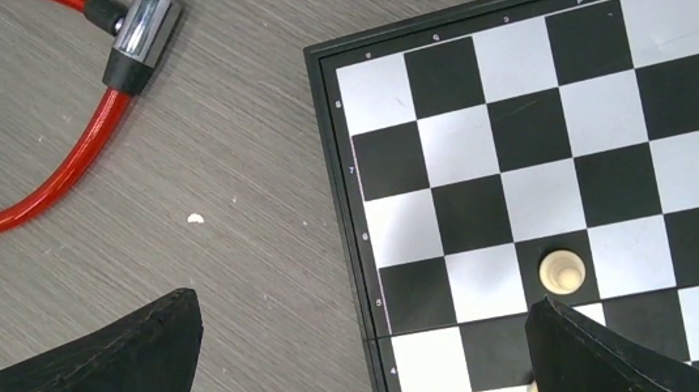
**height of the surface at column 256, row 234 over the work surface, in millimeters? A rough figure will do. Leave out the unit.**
0

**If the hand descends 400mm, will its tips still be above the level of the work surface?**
No.

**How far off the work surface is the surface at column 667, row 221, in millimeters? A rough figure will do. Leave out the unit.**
22

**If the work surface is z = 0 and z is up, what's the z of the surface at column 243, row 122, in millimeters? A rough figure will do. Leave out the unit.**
0

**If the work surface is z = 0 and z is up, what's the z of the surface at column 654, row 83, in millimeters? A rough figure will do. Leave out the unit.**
22

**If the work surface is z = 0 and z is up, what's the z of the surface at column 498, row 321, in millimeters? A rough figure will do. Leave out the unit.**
21

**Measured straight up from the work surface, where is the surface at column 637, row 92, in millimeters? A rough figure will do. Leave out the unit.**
21

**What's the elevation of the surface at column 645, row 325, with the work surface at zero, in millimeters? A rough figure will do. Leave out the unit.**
22

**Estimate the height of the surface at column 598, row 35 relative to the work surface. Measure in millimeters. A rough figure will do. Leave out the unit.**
21

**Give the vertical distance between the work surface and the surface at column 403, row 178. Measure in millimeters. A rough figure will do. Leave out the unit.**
21

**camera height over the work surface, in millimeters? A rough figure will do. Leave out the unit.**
313

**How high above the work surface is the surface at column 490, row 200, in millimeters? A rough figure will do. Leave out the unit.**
21

